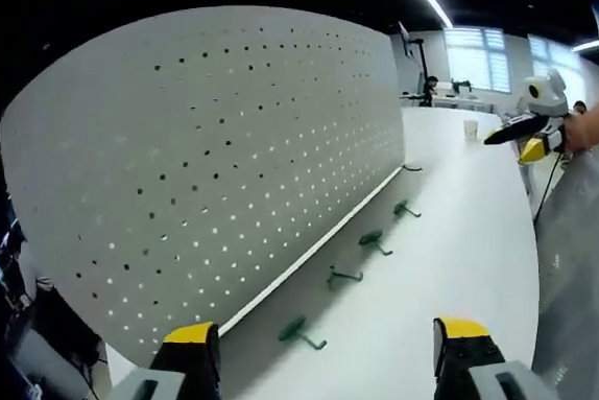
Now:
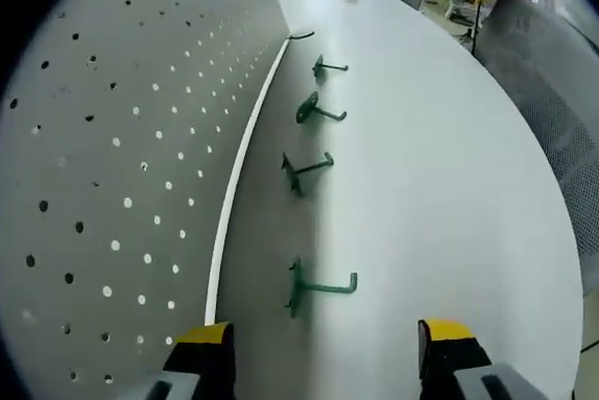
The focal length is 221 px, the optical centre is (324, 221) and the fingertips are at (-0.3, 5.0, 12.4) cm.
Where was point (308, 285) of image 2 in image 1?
[299, 333]
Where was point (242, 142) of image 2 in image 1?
[316, 243]
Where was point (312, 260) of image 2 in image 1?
[311, 324]
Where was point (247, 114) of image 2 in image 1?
[333, 222]
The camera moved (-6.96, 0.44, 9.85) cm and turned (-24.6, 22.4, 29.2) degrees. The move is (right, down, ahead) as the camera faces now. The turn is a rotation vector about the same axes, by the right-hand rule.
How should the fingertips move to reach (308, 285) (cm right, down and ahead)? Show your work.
In image 1: (299, 333)
Lens distortion: too large to triangulate
Depth ≈ 15.6 cm
Right of the camera = (x − centre x) × depth ÷ focal length = (308 − 324) × 15.6 ÷ 221 = -1.1 cm
Down from the camera = (y − centre y) × depth ÷ focal length = (285 − 221) × 15.6 ÷ 221 = 4.5 cm
Offset = (right, down, depth) − fingertips = (-1.1, 4.5, 15.6) − (-0.3, 5.0, 12.4) = (-0.8, -0.5, 3.2) cm
Is that point where the fingertips would close? no
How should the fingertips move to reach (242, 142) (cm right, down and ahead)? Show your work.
In image 1: (316, 243)
Lens distortion: too large to triangulate
Depth ≈ 22.2 cm
Right of the camera ≈ -9.1 cm
Down from the camera ≈ -8.7 cm
Offset = (right, down, depth) − fingertips = (-9.1, -8.7, 22.2) − (-0.3, 5.0, 12.4) = (-8.8, -13.7, 9.8) cm
Is that point where the fingertips would close? no
